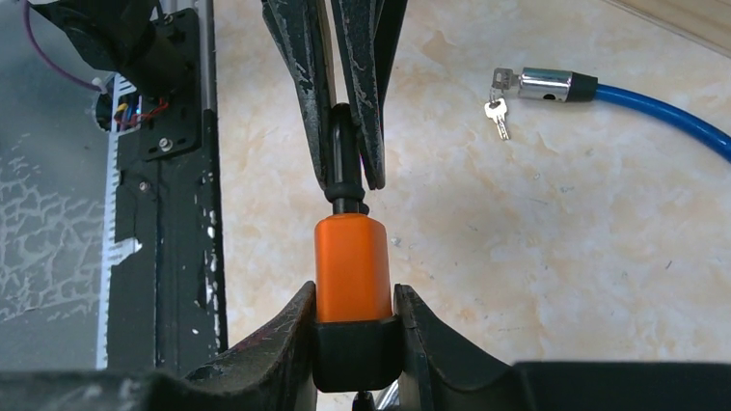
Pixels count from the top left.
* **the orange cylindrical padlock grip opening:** 1.8cm
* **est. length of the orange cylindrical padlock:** 2.6cm
